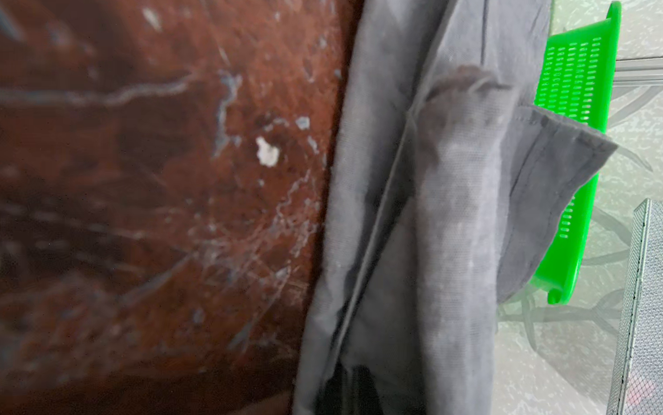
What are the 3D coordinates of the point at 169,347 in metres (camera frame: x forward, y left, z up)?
(0.054, 0.028, -0.023)

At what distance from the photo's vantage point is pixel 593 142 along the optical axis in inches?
6.05

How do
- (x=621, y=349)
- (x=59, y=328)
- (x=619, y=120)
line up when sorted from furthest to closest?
(x=619, y=120) → (x=621, y=349) → (x=59, y=328)

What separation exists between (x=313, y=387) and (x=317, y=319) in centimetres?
1.7

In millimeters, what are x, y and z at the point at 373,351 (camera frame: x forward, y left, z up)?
(84, -12, -38)

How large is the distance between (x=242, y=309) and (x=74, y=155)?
0.04 m

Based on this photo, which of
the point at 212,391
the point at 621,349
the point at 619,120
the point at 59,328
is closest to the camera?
the point at 59,328

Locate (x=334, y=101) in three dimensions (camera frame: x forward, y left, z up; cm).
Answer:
(8.1, -0.1, 2.6)

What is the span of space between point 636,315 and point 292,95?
60.2 cm

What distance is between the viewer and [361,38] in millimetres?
79

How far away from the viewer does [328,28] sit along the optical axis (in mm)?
74

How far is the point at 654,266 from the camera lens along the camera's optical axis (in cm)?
48.0

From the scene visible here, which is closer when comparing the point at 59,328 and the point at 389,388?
the point at 59,328

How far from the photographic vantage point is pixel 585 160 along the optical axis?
15.8cm

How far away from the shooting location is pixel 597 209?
21.57 inches

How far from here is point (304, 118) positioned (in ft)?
0.24

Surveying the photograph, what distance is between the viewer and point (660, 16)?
0.46m

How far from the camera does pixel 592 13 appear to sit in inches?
19.45

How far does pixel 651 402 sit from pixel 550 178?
0.58 meters

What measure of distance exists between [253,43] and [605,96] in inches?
17.53

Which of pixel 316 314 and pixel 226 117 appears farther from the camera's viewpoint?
pixel 316 314
